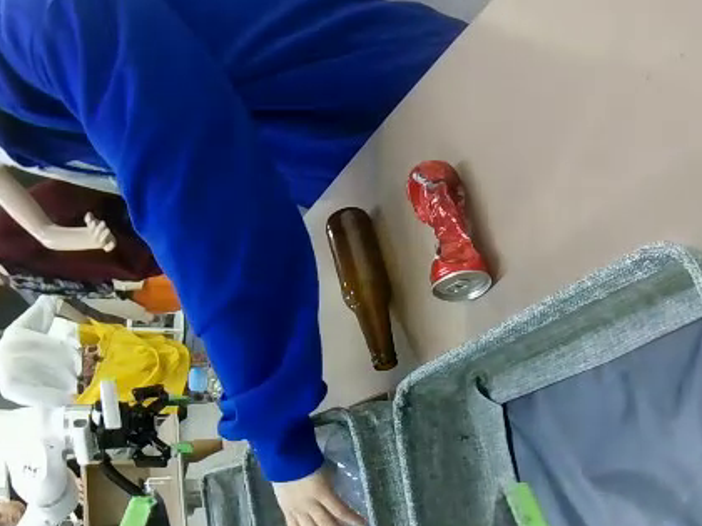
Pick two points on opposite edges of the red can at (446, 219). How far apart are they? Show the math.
True size ≈ 13.0 cm
Endpoints: (431, 161), (467, 299)
Size in pixels = √((467 - 431)² + (299 - 161)²) = 143 px
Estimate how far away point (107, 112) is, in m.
0.51
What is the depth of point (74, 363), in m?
2.51
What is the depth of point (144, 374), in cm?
266.6
